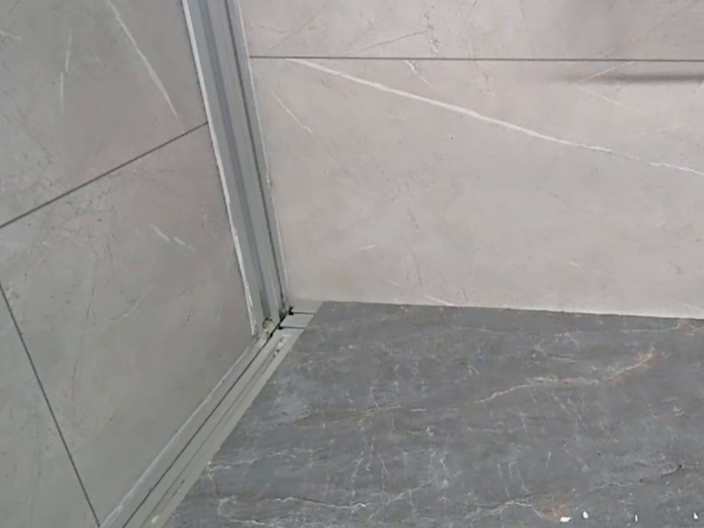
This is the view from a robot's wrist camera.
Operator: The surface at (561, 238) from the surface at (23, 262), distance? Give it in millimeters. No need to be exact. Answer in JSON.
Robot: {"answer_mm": 443}
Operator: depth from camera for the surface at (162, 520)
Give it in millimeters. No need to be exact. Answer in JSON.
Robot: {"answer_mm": 454}
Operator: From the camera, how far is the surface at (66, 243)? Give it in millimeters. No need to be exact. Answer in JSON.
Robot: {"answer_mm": 504}
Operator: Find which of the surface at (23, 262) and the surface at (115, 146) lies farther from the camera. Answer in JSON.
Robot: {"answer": "surface at (115, 146)"}
